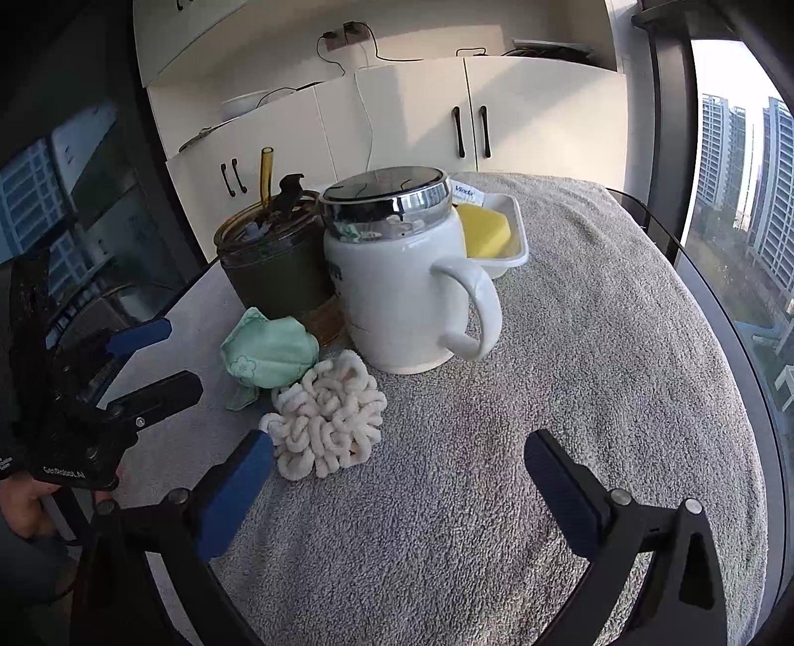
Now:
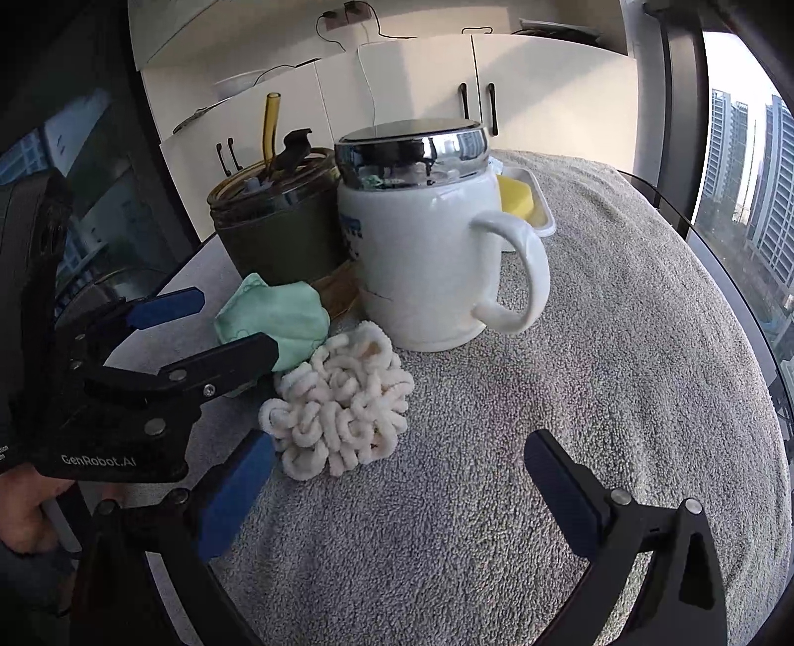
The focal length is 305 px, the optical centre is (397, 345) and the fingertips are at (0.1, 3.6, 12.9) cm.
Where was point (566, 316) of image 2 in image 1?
[533, 340]
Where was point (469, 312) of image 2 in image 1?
[435, 342]
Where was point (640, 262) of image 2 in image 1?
[614, 284]
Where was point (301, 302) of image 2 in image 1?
[290, 334]
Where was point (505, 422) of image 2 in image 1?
[465, 435]
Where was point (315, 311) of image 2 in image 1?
[302, 341]
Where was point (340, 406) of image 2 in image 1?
[325, 420]
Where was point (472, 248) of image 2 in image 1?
[436, 289]
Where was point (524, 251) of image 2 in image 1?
[474, 293]
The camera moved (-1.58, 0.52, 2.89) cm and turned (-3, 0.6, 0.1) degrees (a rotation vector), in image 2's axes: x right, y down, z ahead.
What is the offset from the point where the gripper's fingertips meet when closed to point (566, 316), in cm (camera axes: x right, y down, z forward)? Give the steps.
In image 1: (533, 340)
Lens distortion: too large to triangulate
Estimated depth: about 18.1 cm
Right of the camera: about 11.3 cm
Down from the camera: about -1.9 cm
Offset = (right, down, depth) - fingertips = (11.3, -1.9, 18.1) - (0.1, 3.6, 12.9) = (11.2, -5.5, 5.2) cm
Is that point where the fingertips would close? no
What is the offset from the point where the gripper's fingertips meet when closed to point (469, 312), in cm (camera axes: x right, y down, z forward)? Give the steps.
In image 1: (435, 342)
Lens distortion: small
Corrected for the turn = (435, 342) rotated by (3, -0.6, -0.1) degrees = (432, 326)
Shift in x = 432 - 469 = -37 px
Pixels from centre = 432 - 397 = 35 px
Depth = (focal length * move right - pixels from centre * move ahead) / shift = (305 * (-1.58) - 35 * 2.89) / (-37) = (-481.9 - 101.15) / (-37) = -583.05 / (-37) = 15.8 cm
Right of the camera = (x - centre x) * depth / focal length = (469 - 397) * 15.8 / 305 = 3.7 cm
Down from the camera = (y - centre y) * depth / focal length = (312 - 345) * 15.8 / 305 = -1.7 cm
Offset = (right, down, depth) - fingertips = (3.7, -1.7, 15.8) - (0.1, 3.6, 12.9) = (3.6, -5.3, 2.9) cm
Is that point where the fingertips would close? no
